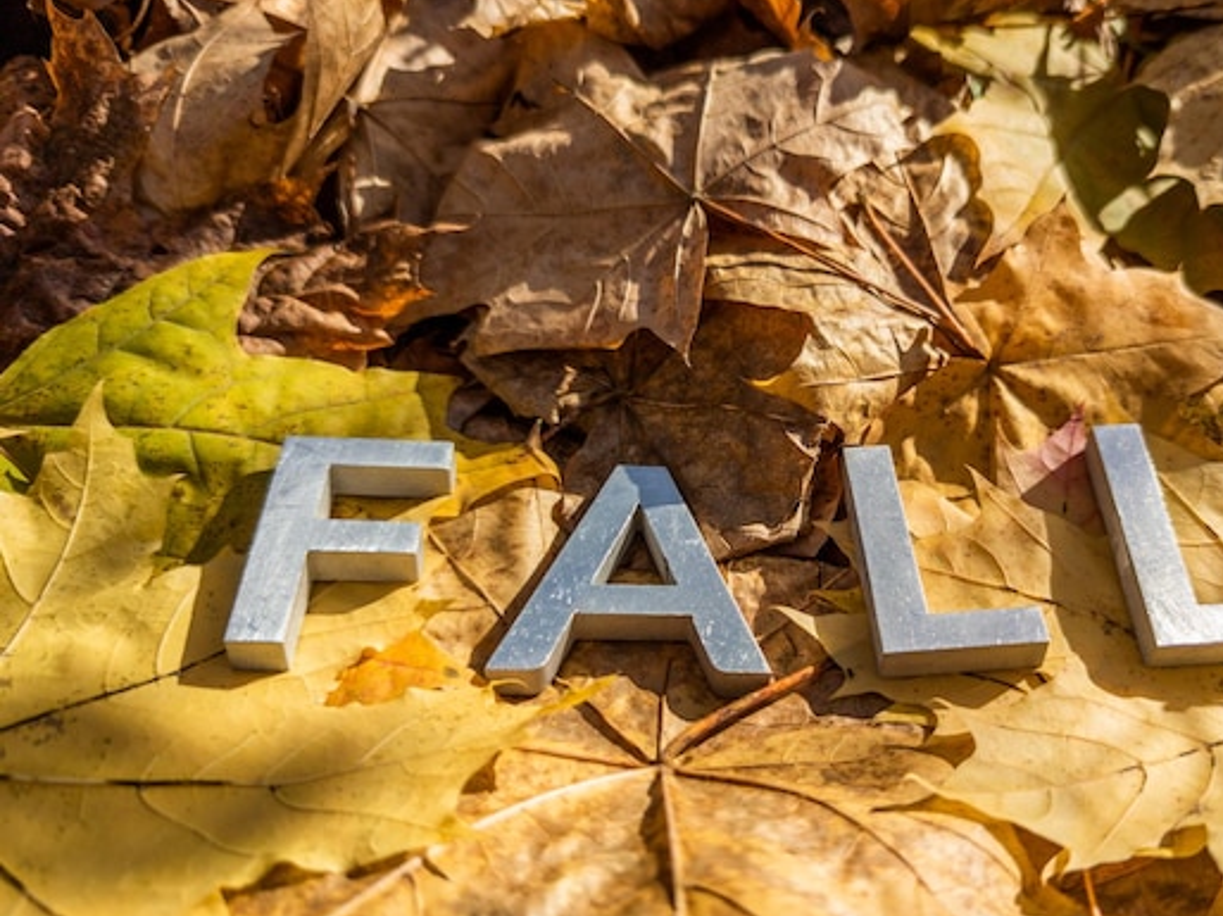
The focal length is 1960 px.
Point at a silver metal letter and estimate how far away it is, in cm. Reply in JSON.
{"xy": [631, 603], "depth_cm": 27.3}
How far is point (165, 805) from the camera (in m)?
0.233
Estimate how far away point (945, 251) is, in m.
0.307
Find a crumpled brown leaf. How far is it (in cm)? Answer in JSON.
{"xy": [650, 196], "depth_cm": 29.8}
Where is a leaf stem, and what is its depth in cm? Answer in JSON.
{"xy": [741, 710], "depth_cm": 26.7}
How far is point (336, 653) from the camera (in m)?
0.258
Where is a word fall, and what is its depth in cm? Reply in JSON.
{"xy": [703, 586], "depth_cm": 27.5}
